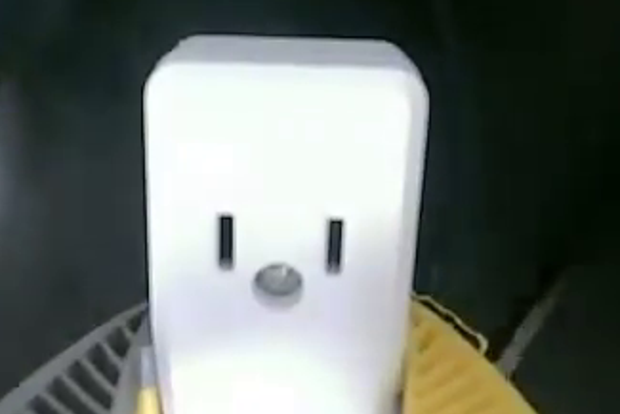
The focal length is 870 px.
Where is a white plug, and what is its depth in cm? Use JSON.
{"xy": [283, 142], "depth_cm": 10.3}
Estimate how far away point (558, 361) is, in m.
0.16
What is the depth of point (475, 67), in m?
0.14
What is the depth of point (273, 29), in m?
0.13
